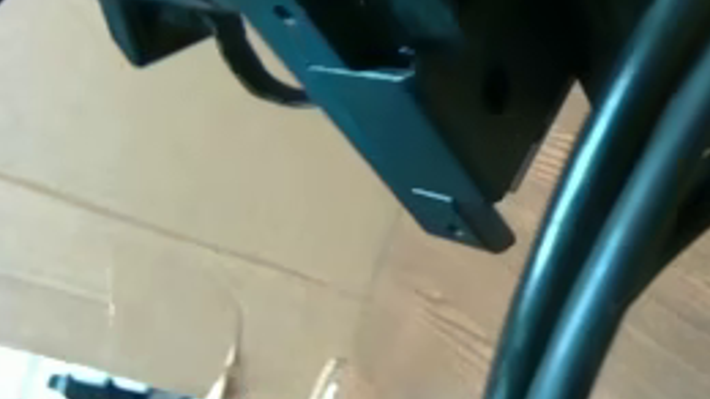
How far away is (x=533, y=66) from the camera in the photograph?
0.373ft

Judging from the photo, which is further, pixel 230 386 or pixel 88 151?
pixel 230 386

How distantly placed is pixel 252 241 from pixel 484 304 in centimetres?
31.5

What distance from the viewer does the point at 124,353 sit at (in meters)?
0.91

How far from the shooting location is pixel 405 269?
865 mm

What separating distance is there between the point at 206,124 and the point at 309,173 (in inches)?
4.41

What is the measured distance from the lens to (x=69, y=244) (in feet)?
2.89

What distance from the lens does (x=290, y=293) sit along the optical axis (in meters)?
0.93

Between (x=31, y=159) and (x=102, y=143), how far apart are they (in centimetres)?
6.2

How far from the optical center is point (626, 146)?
71 millimetres

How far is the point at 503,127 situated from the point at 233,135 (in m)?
0.79

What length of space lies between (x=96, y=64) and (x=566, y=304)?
2.747 feet

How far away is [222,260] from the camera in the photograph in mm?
915

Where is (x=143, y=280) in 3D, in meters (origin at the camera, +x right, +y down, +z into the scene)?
(-0.198, 0.077, 0.900)

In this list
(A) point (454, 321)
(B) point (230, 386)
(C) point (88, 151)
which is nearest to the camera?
(A) point (454, 321)

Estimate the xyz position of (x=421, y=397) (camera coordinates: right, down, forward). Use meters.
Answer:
(0.058, 0.162, 0.733)

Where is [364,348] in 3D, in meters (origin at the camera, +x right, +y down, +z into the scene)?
(0.014, 0.148, 0.904)

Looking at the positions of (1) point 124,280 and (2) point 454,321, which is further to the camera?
(1) point 124,280

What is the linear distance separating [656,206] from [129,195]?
848 mm

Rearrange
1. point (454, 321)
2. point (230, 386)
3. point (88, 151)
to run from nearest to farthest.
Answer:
point (454, 321) < point (88, 151) < point (230, 386)

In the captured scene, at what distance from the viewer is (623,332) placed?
19.48 inches

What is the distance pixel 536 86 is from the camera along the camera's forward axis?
0.12 metres
